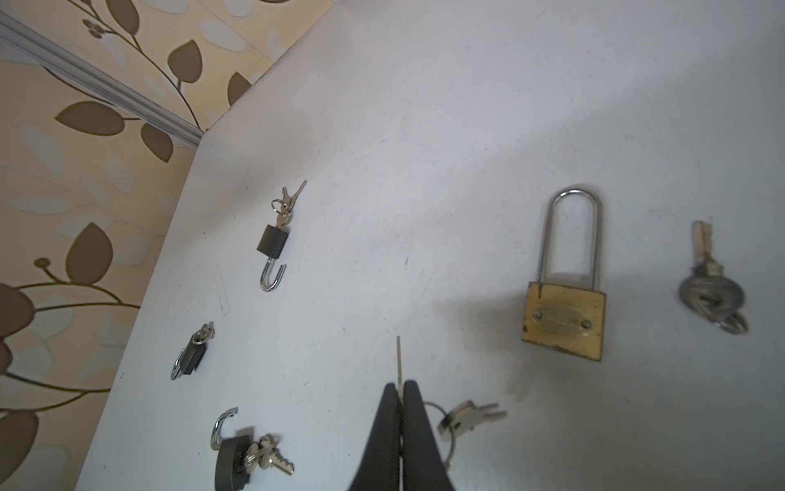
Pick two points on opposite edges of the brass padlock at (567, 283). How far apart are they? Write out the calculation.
Physical size ~ 7.6 cm
Edge pixels: (561, 351), (578, 187)
Size in pixels = sqrt((578 - 561)**2 + (351 - 187)**2) = 165 px
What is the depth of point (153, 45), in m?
0.528
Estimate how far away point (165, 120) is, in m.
0.653
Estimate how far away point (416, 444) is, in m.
0.066
